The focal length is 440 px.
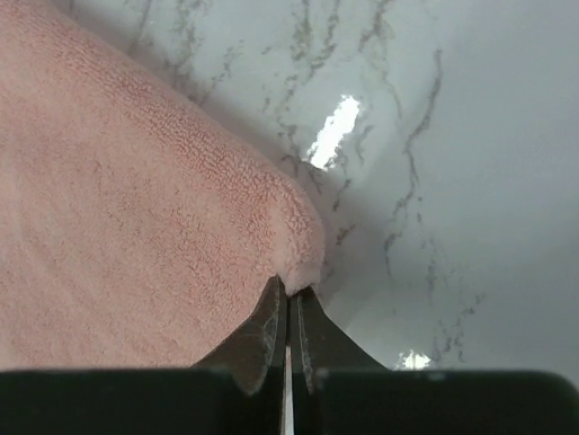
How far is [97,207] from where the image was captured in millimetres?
194

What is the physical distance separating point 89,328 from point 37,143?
0.090 m

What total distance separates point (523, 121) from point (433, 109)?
0.024 meters

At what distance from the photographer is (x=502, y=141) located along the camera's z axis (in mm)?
121

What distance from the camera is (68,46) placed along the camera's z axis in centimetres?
18.2

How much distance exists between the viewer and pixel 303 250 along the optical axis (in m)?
0.136

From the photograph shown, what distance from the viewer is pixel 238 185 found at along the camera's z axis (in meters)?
0.156

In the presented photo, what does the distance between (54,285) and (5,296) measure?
0.153 ft

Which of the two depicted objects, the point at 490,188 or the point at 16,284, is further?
the point at 16,284

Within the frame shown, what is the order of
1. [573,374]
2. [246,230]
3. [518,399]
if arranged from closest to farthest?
[518,399] < [573,374] < [246,230]

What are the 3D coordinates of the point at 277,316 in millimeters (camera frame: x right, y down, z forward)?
(-3, 24, 109)

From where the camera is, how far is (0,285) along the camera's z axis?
24.1 cm

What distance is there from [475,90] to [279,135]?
6.5 cm

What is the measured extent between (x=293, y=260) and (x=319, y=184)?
1.20 inches

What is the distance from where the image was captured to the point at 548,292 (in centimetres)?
12.2

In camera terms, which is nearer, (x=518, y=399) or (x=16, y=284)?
(x=518, y=399)

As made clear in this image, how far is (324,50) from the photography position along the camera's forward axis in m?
0.142

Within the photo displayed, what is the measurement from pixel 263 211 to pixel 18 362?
0.191 m

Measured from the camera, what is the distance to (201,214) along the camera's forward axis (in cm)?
16.7

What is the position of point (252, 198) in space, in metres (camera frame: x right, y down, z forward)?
(-0.013, -0.006, 0.153)

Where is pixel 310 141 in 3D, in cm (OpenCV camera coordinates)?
(0.7, -2.6, 15.0)

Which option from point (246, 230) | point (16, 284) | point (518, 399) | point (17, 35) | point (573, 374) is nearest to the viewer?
point (518, 399)

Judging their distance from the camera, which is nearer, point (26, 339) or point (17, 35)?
point (17, 35)
